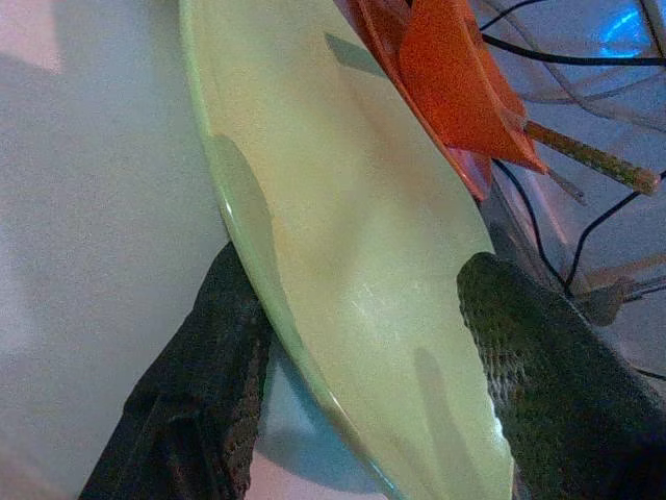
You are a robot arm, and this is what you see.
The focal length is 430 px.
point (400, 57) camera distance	11.2 inches
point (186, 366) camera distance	2.5 inches
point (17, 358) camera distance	2.7 inches
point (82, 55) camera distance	3.9 inches
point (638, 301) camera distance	22.2 inches
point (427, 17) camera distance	10.2 inches
